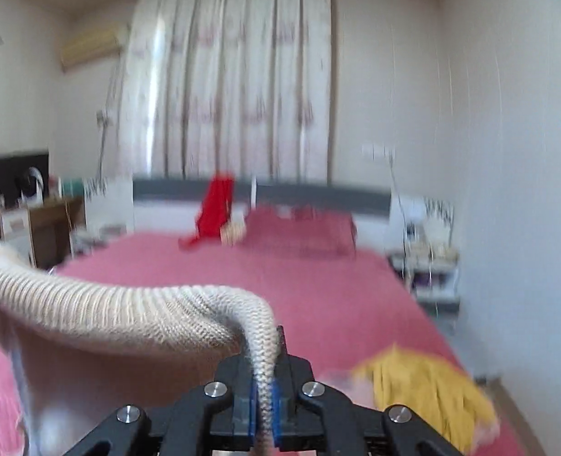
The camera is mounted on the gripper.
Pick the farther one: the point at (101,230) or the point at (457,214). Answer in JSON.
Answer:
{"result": "point at (101,230)"}
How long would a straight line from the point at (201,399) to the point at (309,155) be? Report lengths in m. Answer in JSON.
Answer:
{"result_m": 1.77}
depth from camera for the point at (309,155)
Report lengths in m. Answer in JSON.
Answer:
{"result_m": 1.75}
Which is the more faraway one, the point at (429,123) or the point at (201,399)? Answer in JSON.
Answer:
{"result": "point at (429,123)"}
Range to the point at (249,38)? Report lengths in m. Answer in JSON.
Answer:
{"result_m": 1.62}
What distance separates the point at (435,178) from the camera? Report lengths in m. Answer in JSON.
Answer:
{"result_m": 1.70}
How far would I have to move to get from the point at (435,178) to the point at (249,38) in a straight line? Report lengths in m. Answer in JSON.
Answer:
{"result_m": 1.58}
